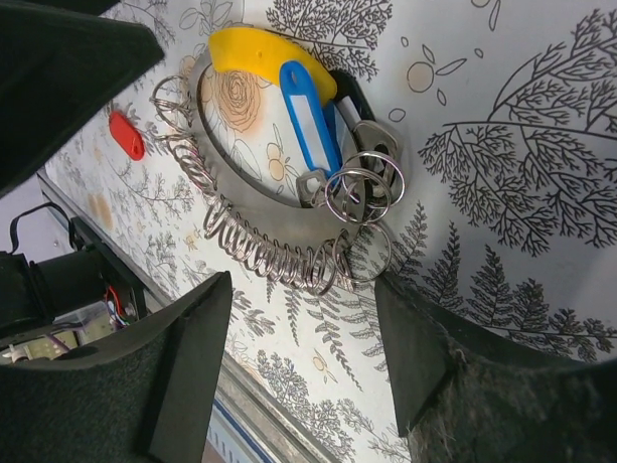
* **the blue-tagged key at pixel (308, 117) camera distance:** 0.14m
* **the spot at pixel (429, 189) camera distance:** 0.13m
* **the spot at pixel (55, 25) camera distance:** 0.12m
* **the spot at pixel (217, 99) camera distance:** 0.20m
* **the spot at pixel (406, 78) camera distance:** 0.12m
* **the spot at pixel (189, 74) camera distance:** 0.21m
